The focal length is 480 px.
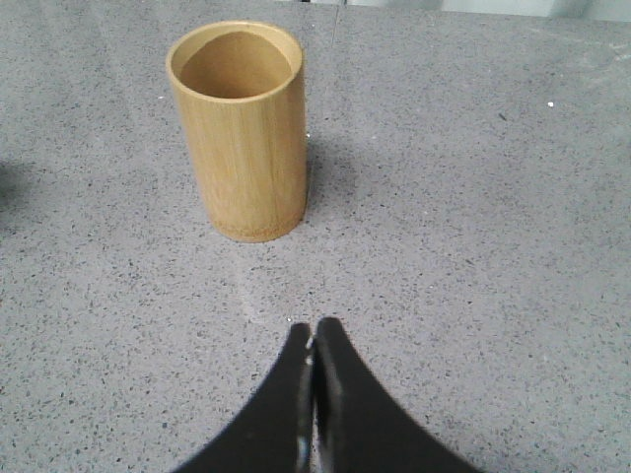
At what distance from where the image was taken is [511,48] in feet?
1.720

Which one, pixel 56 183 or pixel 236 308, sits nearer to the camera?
pixel 236 308

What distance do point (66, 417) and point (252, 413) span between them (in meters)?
0.258

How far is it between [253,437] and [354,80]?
1.496ft

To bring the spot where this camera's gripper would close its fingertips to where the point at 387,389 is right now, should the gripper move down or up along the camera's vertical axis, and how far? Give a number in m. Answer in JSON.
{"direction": "down", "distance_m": 0.068}

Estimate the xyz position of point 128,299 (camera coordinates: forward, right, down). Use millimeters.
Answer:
(330, -124, 50)

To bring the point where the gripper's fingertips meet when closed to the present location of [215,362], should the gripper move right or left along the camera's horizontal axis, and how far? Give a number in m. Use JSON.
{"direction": "left", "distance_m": 0.063}

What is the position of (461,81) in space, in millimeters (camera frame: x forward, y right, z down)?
(488, 150, -144)

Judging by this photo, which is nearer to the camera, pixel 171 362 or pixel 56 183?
pixel 171 362

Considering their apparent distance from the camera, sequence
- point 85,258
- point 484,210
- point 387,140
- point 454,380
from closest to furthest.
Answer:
point 454,380 → point 85,258 → point 484,210 → point 387,140

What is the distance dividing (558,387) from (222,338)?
20.9cm

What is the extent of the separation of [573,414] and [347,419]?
0.272 meters

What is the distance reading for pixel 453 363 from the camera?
306 mm

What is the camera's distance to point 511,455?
0.273m

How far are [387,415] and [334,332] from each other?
0.033 meters

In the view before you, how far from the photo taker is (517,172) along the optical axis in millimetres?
410

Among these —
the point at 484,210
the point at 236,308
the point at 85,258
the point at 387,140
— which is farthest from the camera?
the point at 387,140

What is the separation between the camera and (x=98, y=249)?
0.355m

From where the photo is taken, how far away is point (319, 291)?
1.103 ft

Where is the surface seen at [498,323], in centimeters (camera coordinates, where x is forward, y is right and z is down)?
(32.3, 12.3, 6.5)

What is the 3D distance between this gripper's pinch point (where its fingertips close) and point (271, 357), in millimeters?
198

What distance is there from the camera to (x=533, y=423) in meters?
0.284

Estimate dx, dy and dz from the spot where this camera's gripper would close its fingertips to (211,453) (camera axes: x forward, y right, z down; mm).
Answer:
(-50, -17, -1)

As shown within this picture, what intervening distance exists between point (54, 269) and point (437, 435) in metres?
0.275

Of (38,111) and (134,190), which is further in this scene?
(38,111)

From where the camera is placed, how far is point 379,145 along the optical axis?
16.89 inches

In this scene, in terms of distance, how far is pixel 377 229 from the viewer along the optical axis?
371mm
